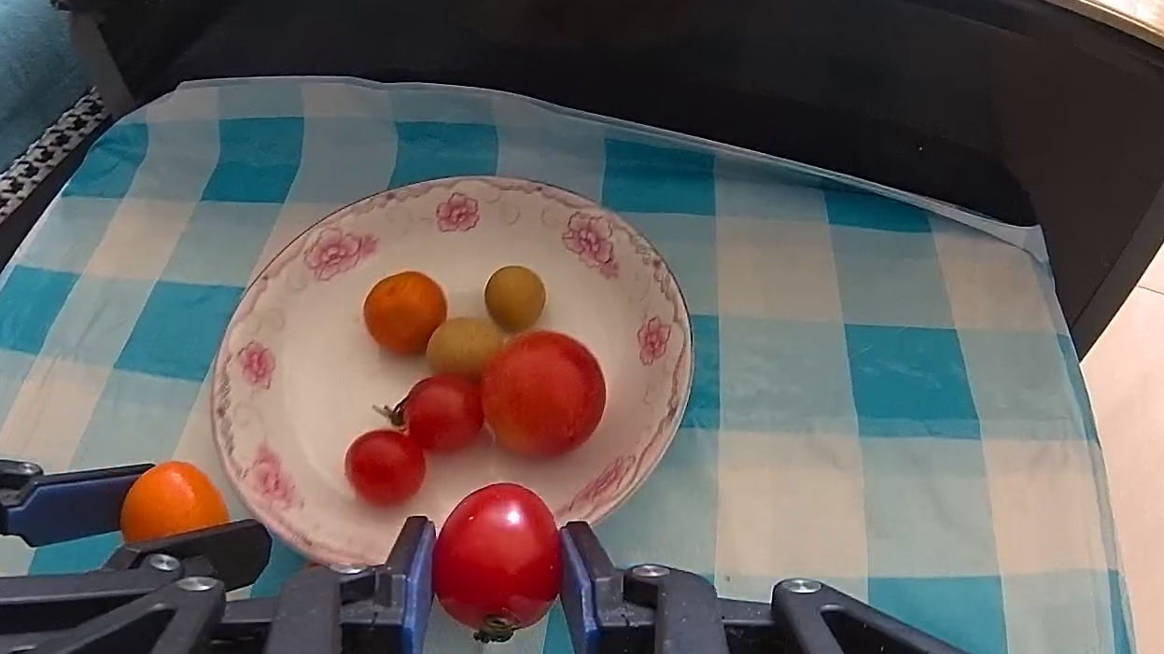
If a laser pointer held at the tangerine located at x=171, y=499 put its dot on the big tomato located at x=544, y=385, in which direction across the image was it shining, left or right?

Right

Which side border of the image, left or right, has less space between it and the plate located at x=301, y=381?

Left

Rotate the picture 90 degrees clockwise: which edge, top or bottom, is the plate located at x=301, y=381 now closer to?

Top

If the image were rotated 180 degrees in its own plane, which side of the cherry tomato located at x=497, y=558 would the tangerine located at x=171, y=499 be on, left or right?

Right

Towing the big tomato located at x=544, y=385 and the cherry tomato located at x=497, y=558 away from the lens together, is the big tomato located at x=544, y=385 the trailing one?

No

